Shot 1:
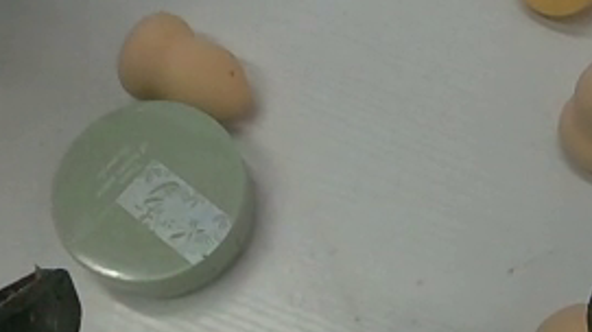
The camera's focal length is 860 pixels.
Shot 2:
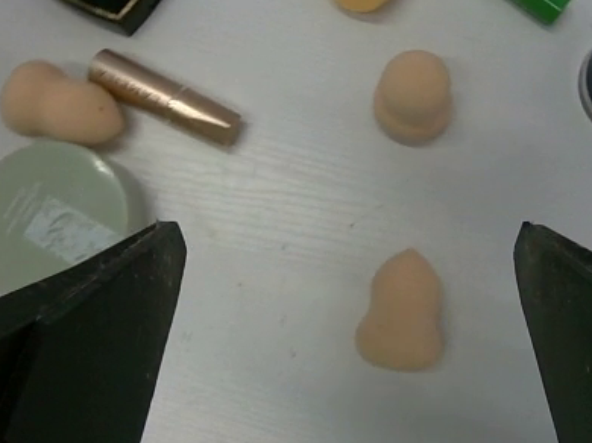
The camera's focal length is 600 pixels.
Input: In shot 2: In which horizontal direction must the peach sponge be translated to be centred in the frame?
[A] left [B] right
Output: A
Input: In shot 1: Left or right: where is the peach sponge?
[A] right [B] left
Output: B
